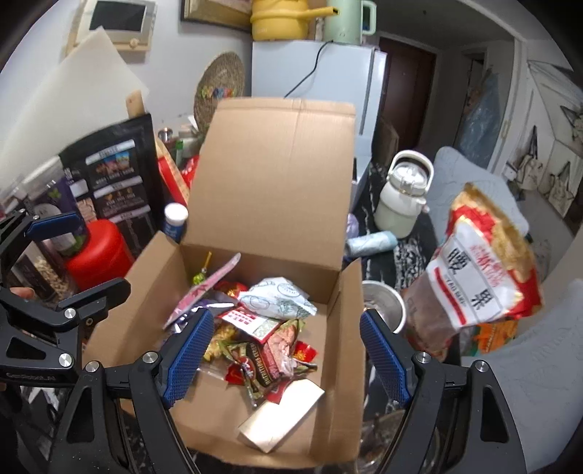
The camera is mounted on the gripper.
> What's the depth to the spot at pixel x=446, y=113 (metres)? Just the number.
2.010
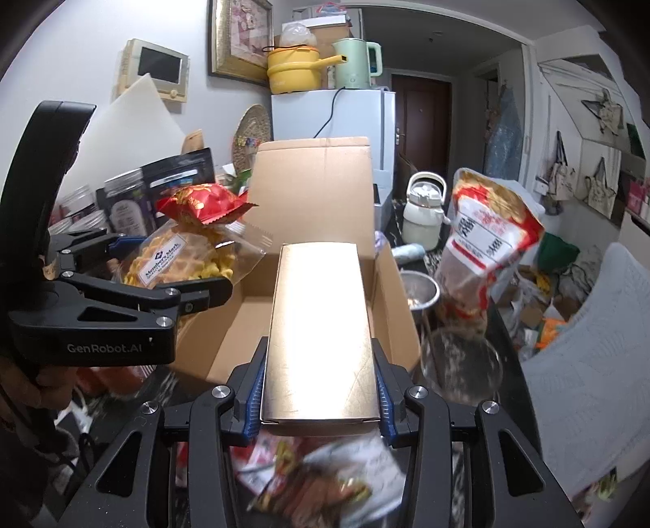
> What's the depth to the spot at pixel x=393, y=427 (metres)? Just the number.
0.063
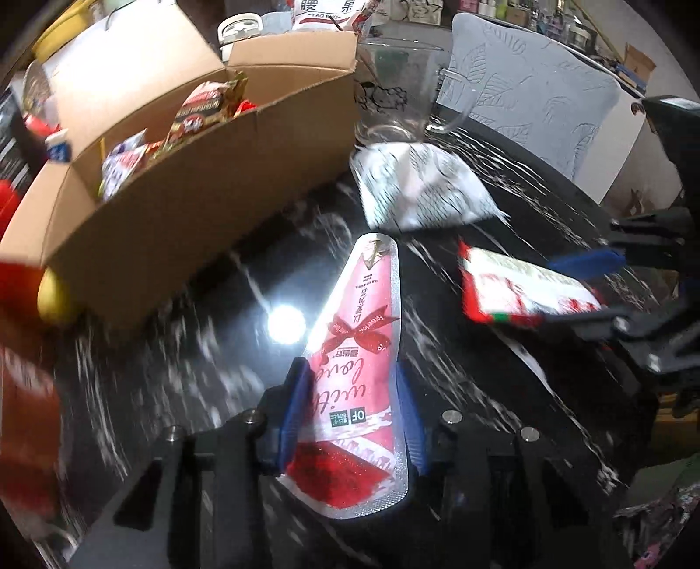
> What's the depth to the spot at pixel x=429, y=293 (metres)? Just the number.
0.146
